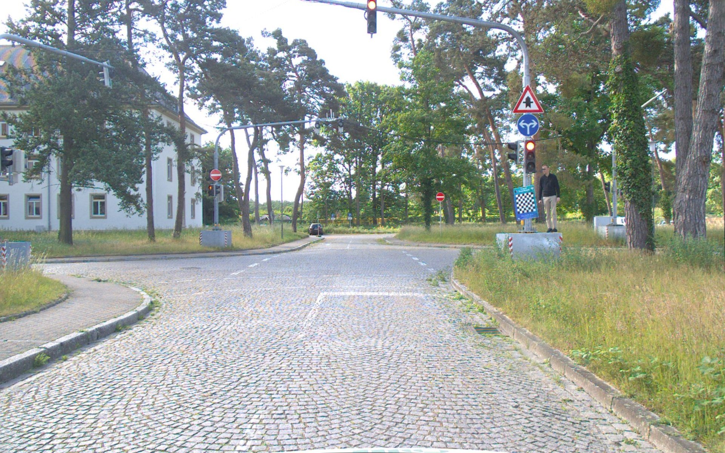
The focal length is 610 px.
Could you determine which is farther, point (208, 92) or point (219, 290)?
point (208, 92)

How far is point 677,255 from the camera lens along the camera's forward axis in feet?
43.9

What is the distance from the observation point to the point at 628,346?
250 inches

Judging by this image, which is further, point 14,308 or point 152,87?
point 152,87

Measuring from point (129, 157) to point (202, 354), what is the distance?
2527 centimetres

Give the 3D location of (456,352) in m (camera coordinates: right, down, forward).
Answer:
(1.06, 1.48, 7.33)

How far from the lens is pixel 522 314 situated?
9.20 meters

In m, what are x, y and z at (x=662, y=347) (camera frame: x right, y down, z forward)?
(2.65, 1.07, 5.51)

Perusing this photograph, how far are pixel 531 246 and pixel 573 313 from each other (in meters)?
5.04

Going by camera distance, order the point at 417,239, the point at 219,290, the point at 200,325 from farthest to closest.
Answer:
the point at 417,239 > the point at 219,290 > the point at 200,325

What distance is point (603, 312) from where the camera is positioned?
25.6 ft

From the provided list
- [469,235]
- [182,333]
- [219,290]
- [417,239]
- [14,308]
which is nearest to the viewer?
[182,333]

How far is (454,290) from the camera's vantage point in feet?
46.3

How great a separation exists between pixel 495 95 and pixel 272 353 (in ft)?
138

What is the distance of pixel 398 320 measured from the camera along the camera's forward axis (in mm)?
9547

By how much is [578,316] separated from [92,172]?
82.6 ft

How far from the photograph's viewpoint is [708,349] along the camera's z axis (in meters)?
5.22

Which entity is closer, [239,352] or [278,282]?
[239,352]

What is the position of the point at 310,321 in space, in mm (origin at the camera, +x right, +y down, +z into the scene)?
(-895, 1450, 9422)

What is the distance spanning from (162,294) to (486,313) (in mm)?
8189

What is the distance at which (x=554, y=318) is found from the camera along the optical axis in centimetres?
826

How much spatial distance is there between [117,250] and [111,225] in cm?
2913

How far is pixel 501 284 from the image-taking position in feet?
39.5
